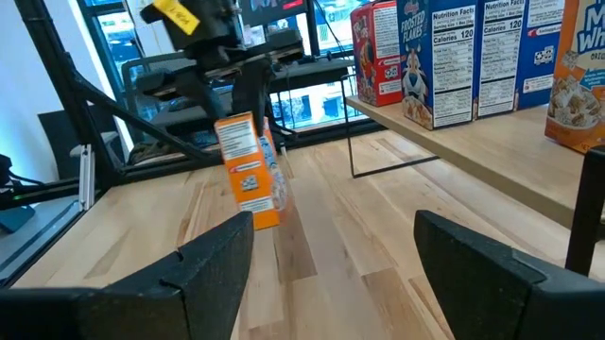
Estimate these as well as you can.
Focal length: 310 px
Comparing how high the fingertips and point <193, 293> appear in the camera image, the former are higher.
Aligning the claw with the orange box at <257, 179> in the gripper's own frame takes 2.5 in left and 2.5 in down.
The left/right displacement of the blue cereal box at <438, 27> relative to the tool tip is 3.8 in right.
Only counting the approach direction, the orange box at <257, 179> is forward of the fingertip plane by 7.7 in.
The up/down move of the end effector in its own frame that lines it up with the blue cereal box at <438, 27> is 3.0 in up.
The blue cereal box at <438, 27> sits 9.8 in from the camera.
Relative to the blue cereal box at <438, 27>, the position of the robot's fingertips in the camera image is lower.
